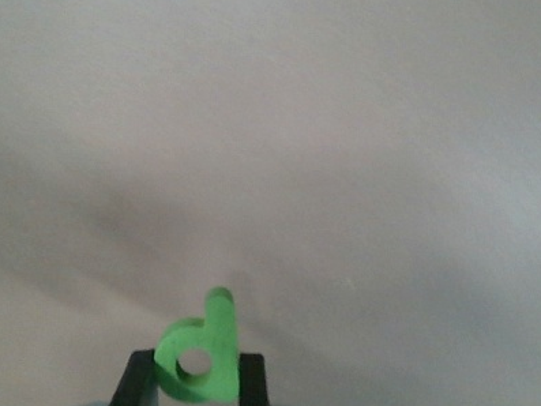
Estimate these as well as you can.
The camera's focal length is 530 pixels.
Give me the range from the camera to the spot at (504, 161). Use centimetres. No need to be exact.
19 centimeters
How far into the scene is the spot at (64, 127), counting from the camera? Use centimetres. No need to be exact.
18 centimeters
What's the camera's distance to the spot at (165, 376)? Use centimetres. No need to be exact.
15 centimeters
Is the spot at (325, 27) less than 30 centimeters from the camera? (yes/no)
Yes
What is the depth value of the spot at (0, 292)? Use centimetres. No need to be exact.
20 centimeters
What depth would a depth sensor at the camera report for the spot at (145, 386)? Use centimetres. No need to be exact.
14 centimeters
